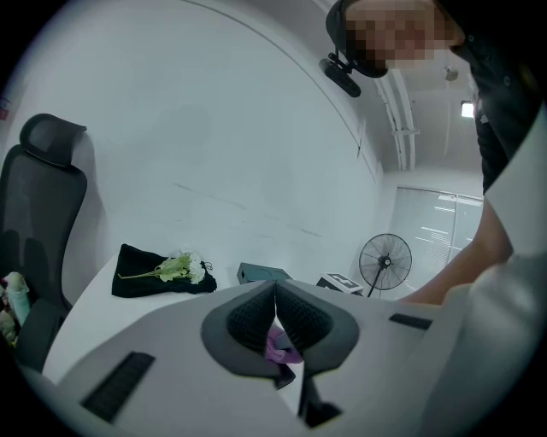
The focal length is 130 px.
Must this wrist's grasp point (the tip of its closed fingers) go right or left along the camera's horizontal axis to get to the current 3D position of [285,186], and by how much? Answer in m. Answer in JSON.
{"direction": "right", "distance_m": 0.059}

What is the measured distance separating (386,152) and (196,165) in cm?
296.5

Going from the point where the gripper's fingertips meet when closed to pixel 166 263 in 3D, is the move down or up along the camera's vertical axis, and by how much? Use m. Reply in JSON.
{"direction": "down", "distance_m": 0.092}

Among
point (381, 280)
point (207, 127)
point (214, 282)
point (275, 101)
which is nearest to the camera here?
point (214, 282)

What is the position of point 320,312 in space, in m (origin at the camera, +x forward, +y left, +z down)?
(0.062, -0.027, 0.055)

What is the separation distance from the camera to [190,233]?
0.48 metres

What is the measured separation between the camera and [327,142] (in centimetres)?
87.7

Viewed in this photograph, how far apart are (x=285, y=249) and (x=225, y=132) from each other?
71.6cm

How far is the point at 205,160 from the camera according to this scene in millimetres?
470

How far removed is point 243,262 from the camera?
0.64 metres

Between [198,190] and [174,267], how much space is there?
30.4 centimetres

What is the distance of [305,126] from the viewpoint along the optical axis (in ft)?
2.40

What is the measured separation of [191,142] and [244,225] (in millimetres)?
438

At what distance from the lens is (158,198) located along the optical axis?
39.4cm

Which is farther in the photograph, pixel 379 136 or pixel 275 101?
pixel 379 136

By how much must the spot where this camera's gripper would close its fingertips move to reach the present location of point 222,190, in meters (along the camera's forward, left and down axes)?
(0.422, 0.228, -0.174)

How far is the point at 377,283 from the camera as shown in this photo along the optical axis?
5.016ft

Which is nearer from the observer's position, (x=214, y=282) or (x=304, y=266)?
(x=214, y=282)

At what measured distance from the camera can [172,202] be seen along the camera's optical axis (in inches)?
16.79

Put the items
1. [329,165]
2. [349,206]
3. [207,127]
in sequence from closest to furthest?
[207,127], [329,165], [349,206]

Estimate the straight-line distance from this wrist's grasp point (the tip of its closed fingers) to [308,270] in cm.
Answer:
98.8

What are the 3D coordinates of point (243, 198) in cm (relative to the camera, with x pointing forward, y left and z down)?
(58.9, 14.0, -9.3)

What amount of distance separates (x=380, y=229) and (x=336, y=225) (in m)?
1.48

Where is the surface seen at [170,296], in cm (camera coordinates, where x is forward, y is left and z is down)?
(27.9, 29.7, 22.7)

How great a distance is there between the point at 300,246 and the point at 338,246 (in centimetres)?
59.0

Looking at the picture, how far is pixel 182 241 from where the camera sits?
46.8cm

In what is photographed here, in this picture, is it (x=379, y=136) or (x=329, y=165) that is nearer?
(x=329, y=165)
